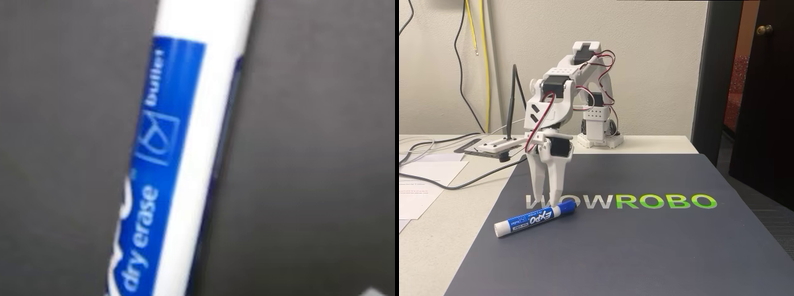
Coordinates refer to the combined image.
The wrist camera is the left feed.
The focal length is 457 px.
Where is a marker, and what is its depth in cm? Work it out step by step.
Position in the image: (179, 167)
Endpoints: (125, 189), (207, 205)
Apparent size = sqrt((207 - 125)^2 + (205 - 189)^2) = 84 px
True size: about 1.6 cm
Distance = focal length * true size / apparent size = 457 * 1.6 / 84 = 8.7 cm
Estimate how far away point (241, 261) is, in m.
0.10
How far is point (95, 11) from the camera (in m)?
0.10
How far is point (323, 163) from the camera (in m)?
0.09
